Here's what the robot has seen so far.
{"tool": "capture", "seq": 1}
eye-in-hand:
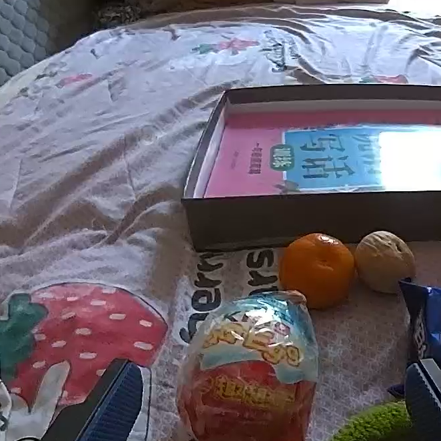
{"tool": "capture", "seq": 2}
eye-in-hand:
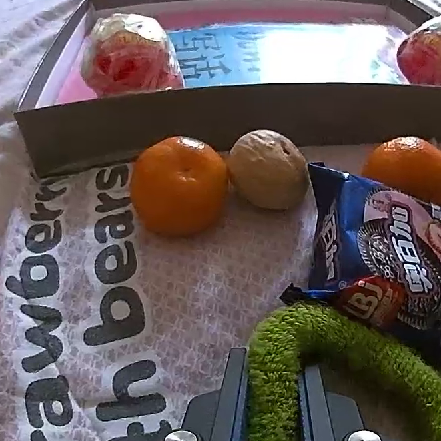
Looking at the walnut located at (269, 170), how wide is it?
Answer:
About 3.0 cm
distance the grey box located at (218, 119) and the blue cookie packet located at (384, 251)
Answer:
About 10.7 cm
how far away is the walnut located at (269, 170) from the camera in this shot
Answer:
About 15.3 cm
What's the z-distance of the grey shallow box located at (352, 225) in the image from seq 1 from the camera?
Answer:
About 24.6 cm
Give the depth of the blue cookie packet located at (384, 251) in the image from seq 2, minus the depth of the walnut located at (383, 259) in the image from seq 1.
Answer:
-7.6 cm
